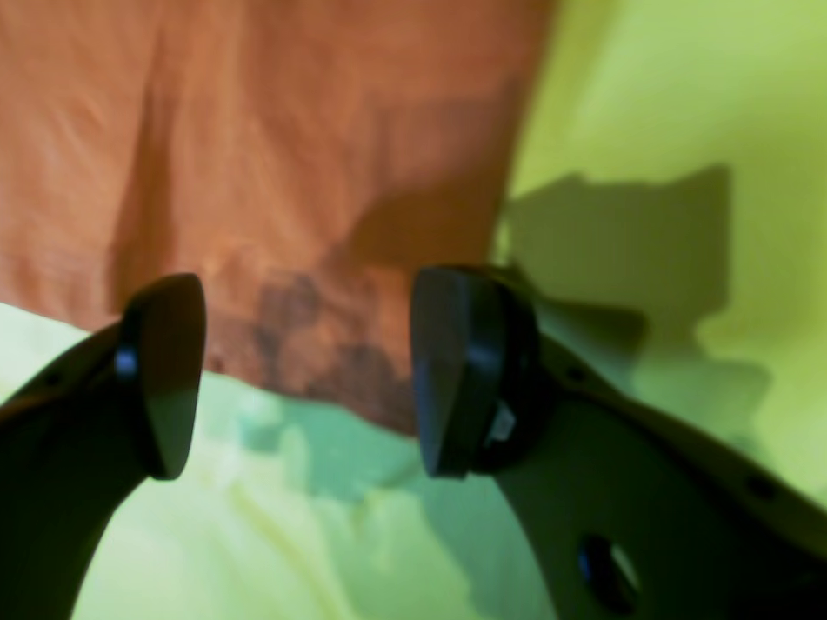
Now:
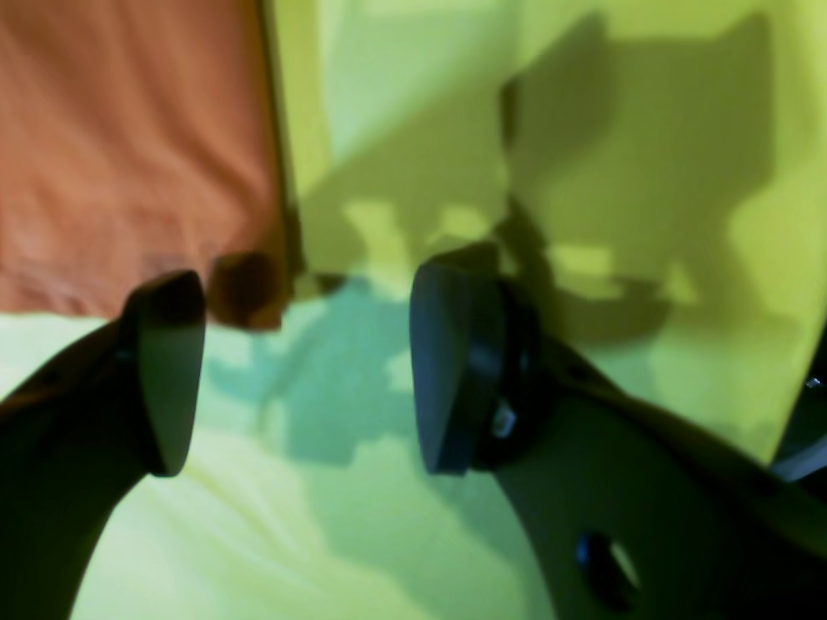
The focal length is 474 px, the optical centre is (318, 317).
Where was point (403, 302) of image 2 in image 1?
hidden
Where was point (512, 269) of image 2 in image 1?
hidden
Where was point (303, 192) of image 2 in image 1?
hidden
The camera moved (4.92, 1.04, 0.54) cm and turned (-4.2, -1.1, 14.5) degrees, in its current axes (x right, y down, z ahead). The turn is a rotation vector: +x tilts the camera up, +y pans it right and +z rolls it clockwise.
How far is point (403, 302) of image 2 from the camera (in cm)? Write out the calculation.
Match in image 1: hidden, so can't triangulate
Depth by eye ≈ 13.0 cm
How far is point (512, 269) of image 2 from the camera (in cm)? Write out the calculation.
Match in image 1: hidden, so can't triangulate
Depth by eye ≈ 11.9 cm
